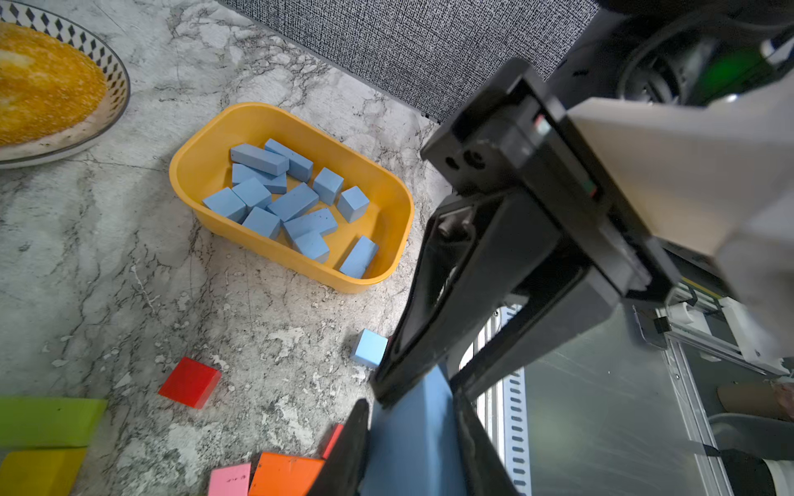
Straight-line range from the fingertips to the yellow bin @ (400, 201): 11.9 in.
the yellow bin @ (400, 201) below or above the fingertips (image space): Above.
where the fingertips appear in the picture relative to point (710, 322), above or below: Below.
